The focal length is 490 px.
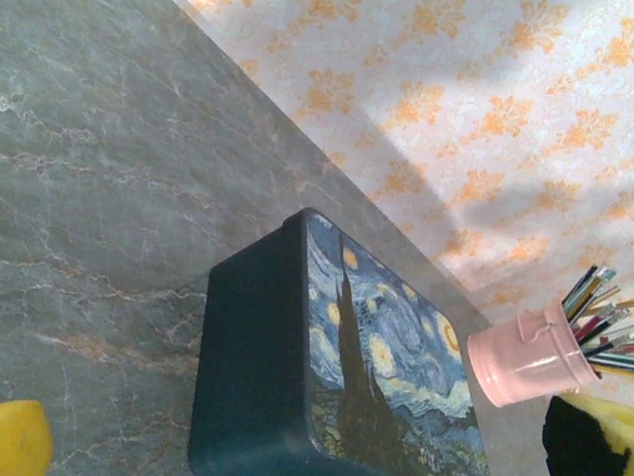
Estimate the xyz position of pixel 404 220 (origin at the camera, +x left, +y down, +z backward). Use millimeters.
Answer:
(-111, -22, -627)

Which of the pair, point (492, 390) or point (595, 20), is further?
point (492, 390)

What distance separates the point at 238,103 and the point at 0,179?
0.235 meters

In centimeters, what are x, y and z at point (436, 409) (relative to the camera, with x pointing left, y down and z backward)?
(-6.7, 9.6, -27.8)

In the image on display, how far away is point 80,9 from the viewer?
0.301 m

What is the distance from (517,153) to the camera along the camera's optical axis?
558 mm

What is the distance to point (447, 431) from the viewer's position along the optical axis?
27.8 cm

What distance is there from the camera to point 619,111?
521 mm

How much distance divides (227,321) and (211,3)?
1.029ft

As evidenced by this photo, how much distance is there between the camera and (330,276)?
247mm

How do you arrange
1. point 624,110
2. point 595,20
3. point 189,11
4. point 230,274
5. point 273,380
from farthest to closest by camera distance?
point 624,110 → point 595,20 → point 189,11 → point 230,274 → point 273,380

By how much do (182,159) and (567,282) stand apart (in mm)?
614

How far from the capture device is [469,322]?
648 mm

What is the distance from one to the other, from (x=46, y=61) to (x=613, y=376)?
0.878 m

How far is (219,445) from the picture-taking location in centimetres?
21.2

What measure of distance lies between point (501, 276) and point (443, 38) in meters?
0.376

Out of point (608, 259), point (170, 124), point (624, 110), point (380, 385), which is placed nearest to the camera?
point (380, 385)

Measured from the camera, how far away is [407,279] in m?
0.541

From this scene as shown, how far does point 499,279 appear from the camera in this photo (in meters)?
0.716

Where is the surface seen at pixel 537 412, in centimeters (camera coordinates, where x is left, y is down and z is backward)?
(-31.6, 25.2, -71.7)

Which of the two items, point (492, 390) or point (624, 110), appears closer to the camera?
point (624, 110)

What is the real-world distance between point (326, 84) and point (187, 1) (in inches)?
5.90

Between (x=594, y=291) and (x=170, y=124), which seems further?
(x=594, y=291)
